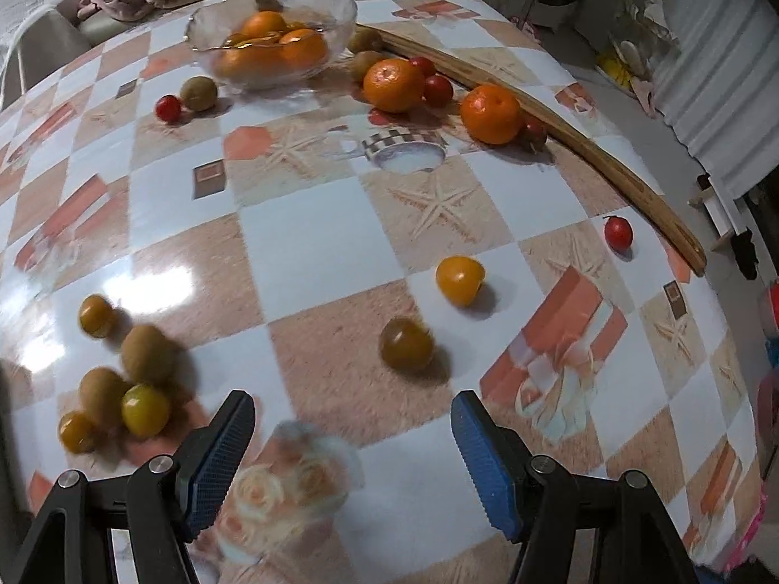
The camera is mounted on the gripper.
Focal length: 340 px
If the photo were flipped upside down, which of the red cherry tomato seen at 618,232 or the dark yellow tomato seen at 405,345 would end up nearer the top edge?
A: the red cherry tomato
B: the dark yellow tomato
B
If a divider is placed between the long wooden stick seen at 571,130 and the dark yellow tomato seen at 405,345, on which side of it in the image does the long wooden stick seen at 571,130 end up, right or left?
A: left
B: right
B
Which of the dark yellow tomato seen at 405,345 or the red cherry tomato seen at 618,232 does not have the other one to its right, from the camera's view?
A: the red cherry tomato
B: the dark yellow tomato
A
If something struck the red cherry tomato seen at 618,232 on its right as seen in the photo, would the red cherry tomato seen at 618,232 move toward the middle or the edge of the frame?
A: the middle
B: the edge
A
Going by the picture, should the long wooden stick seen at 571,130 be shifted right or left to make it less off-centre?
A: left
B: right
A
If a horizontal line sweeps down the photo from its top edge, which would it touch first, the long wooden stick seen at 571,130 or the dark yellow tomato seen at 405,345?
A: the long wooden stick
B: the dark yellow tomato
A
